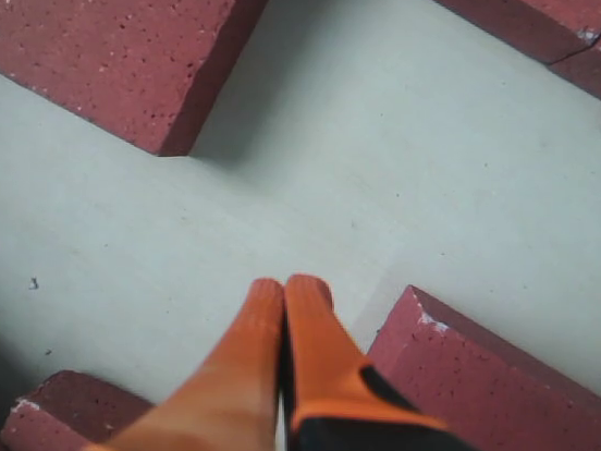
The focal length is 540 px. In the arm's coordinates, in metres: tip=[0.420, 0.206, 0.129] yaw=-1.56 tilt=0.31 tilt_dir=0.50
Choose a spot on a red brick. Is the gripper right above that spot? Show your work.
Red brick: pixel (74, 410)
Spot straight below the gripper: (326, 215)
Offset right in the image: about -0.108 m
Offset up in the image: about -0.085 m
Image right, in the arm's axes = (cos(yaw), sin(yaw)) = (cos(-1.56), sin(-1.56)) = (0.011, -1.000)
Image up, in the arm's axes = (-sin(yaw), cos(yaw)) = (1.000, 0.011)
Move = offset right * image right + offset up * image up = -0.108 * (0.011, -1.000) + (-0.085) * (1.000, 0.011) = (-0.086, 0.107) m
Goal = tip + move = (0.420, 0.206) + (-0.086, 0.107) = (0.334, 0.313) m
Distance to move = sqrt((-0.086)^2 + 0.107^2) = 0.137 m
Lined up (within 0.02 m)? 0.137 >= 0.02, so no
